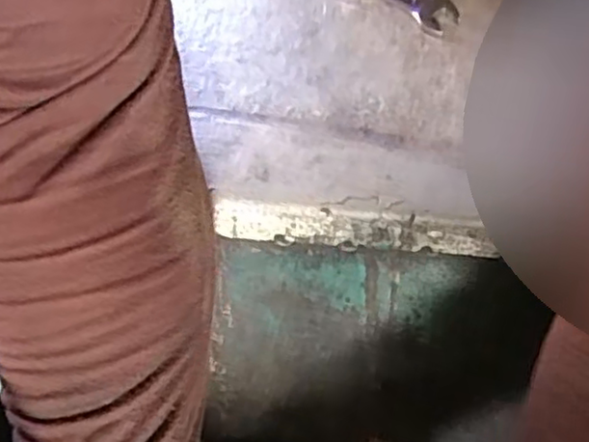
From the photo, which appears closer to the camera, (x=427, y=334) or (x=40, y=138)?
(x=40, y=138)

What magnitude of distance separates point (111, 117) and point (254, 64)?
12.2 centimetres

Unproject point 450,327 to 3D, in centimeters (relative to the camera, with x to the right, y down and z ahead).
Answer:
(8.8, 6.0, 38.2)

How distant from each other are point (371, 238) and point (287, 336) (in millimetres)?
82

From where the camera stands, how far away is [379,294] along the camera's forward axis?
381mm

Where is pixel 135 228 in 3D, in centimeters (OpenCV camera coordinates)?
(-7.0, 0.3, 31.0)

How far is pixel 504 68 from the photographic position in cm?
28.1

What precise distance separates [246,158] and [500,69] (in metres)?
0.150

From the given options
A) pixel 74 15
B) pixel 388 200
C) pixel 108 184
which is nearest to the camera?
pixel 74 15

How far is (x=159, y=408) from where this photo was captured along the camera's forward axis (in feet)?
1.042

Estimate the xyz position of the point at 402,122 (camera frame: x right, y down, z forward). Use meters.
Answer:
(0.059, -0.054, 0.373)

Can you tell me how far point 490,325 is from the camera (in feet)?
1.230

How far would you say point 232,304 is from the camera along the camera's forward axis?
0.395m

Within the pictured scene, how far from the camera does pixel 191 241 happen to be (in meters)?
0.329

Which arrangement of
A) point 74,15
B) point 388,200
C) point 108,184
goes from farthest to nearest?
point 388,200 > point 108,184 > point 74,15

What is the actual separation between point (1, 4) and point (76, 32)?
0.091 feet

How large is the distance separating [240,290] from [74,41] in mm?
168

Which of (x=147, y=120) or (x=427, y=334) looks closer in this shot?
(x=147, y=120)

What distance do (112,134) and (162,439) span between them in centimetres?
13.9

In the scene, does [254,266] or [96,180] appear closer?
[96,180]

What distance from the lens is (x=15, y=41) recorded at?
27.3cm

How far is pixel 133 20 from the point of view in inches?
11.58

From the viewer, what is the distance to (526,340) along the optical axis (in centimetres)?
37.3
